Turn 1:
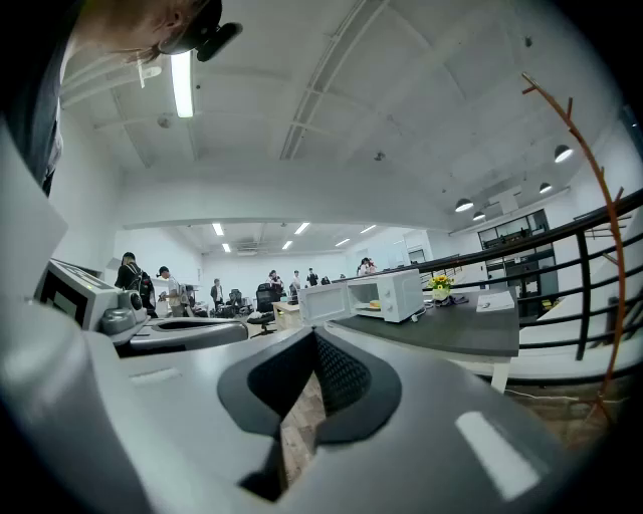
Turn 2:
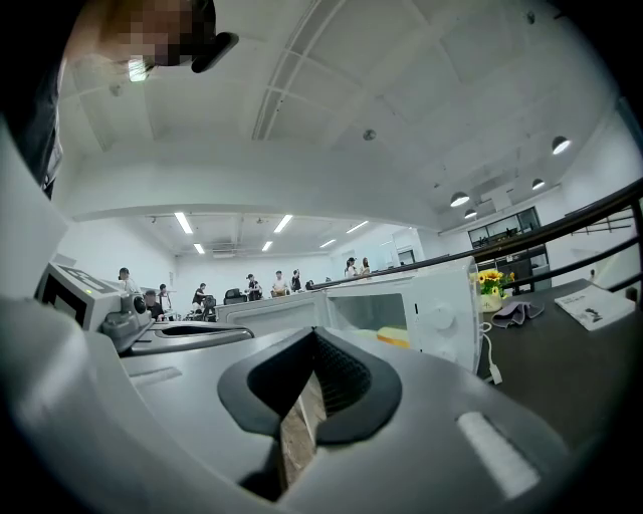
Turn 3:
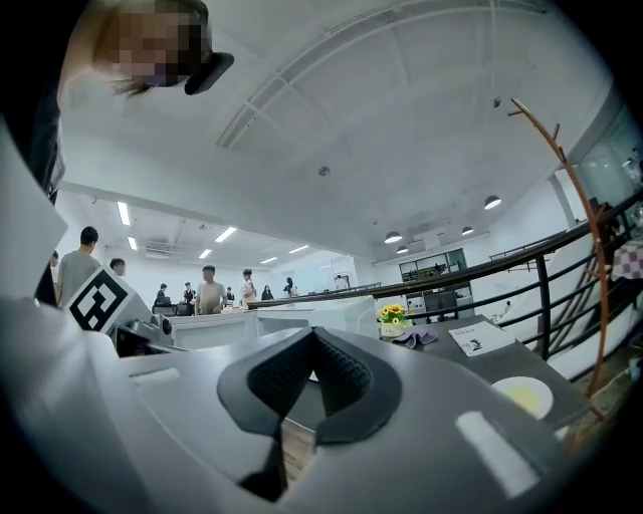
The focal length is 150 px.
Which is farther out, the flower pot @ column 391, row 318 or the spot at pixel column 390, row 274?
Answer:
Comparing how far the flower pot @ column 391, row 318 and the spot at pixel column 390, row 274 are from the camera, the farther is the spot at pixel column 390, row 274.
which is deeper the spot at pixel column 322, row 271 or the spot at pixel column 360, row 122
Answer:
In terms of distance to the camera, between the spot at pixel column 322, row 271 and the spot at pixel column 360, row 122 the larger belongs to the spot at pixel column 322, row 271.
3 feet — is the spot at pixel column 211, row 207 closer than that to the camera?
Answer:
nope
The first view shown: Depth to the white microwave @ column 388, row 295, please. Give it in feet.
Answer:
The white microwave @ column 388, row 295 is at a depth of 2.4 feet.
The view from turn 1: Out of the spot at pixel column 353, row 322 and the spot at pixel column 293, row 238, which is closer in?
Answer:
When the spot at pixel column 353, row 322 and the spot at pixel column 293, row 238 are compared by distance to the camera, the closer is the spot at pixel column 353, row 322.
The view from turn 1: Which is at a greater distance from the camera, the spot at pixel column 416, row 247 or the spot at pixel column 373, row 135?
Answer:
Of the spot at pixel column 416, row 247 and the spot at pixel column 373, row 135, the one with the larger depth is the spot at pixel column 416, row 247.
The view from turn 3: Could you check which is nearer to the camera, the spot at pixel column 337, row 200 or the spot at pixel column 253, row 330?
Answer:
Comparing how far the spot at pixel column 337, row 200 and the spot at pixel column 253, row 330 are from the camera, the nearer is the spot at pixel column 253, row 330.
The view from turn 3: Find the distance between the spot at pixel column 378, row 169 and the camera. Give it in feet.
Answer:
Measured from the camera, the spot at pixel column 378, row 169 is 9.6 feet away.
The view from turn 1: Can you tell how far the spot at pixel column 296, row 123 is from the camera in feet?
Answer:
Along the camera's viewing axis, the spot at pixel column 296, row 123 is 5.4 feet out.
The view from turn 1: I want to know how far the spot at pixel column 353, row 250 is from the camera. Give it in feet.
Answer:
The spot at pixel column 353, row 250 has a depth from the camera of 18.1 feet.
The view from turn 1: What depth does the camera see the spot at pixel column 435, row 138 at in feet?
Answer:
Looking through the camera, the spot at pixel column 435, row 138 is about 7.1 feet away.
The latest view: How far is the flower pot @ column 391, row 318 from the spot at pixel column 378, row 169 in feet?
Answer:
The estimated distance from the spot at pixel column 378, row 169 to the flower pot @ column 391, row 318 is 10.7 feet.
